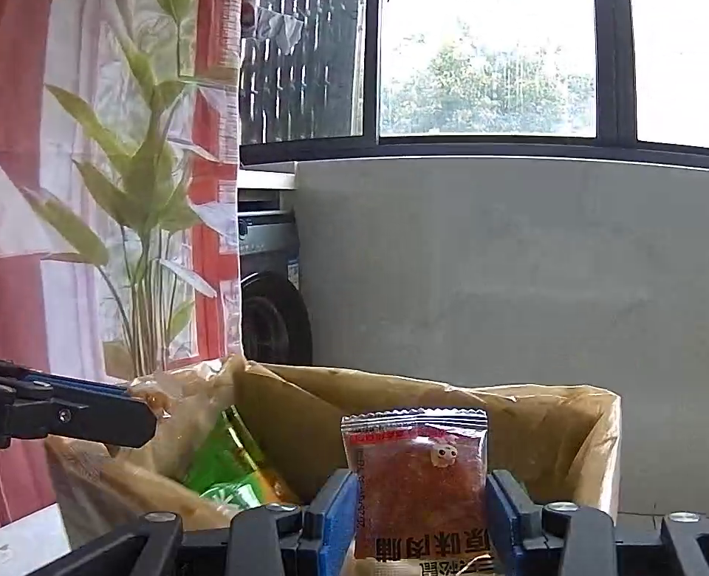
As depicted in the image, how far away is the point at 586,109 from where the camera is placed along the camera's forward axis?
143.6cm

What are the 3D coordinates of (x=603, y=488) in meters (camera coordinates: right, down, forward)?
(0.098, 0.079, 0.192)

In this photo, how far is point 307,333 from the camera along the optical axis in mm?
1555

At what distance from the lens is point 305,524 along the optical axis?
3.76 inches

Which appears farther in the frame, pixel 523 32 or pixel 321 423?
pixel 523 32

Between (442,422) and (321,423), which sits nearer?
(442,422)

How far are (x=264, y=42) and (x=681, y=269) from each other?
1491 mm

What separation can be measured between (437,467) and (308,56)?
6.199ft

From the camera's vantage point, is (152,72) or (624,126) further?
(624,126)

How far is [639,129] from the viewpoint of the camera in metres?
1.384

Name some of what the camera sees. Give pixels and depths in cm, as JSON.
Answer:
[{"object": "flat red jerky pack", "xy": [419, 481], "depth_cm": 13.9}]

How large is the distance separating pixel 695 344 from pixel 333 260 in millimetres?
1056

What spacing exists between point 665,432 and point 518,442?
4.138ft

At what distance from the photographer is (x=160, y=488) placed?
22.0 centimetres

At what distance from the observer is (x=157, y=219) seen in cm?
79.5

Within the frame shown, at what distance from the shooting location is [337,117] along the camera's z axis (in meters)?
1.768

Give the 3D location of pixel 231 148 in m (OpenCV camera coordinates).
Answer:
(-0.214, -0.241, 0.917)

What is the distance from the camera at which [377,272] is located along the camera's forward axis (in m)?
1.588
